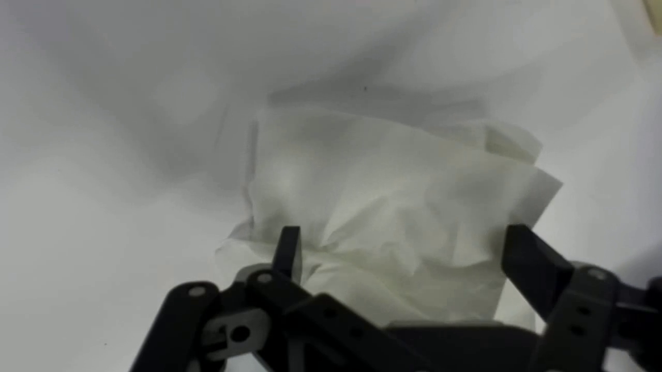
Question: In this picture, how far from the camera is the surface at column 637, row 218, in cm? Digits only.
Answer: 19.2

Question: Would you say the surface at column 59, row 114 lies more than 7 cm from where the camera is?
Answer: yes

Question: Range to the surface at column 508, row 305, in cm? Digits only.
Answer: 20.3

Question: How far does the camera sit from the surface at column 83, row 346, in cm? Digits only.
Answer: 19.7

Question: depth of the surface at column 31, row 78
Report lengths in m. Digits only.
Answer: 0.148

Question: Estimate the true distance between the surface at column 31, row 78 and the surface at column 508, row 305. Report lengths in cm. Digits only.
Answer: 24.2

